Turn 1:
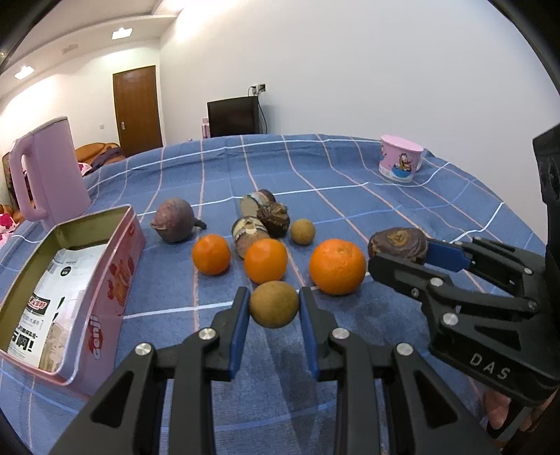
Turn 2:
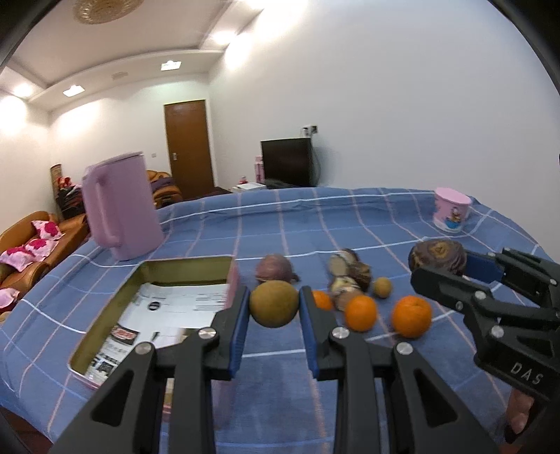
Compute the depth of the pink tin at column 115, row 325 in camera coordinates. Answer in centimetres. 19.2 centimetres
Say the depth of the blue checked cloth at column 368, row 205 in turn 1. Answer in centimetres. 28.3 centimetres
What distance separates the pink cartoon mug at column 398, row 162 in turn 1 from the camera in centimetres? 37.1 centimetres
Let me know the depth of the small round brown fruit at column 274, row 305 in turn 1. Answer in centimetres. 10.2 centimetres
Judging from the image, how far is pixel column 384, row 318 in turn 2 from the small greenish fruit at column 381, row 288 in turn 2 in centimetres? 4.1 centimetres
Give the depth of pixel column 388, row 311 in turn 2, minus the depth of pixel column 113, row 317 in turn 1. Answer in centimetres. 8.9 centimetres
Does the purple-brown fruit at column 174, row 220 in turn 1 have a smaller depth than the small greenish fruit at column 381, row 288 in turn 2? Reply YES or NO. YES
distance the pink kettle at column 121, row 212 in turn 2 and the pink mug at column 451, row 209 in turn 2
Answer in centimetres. 70.2 centimetres
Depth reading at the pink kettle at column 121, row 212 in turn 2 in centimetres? 34.2 centimetres
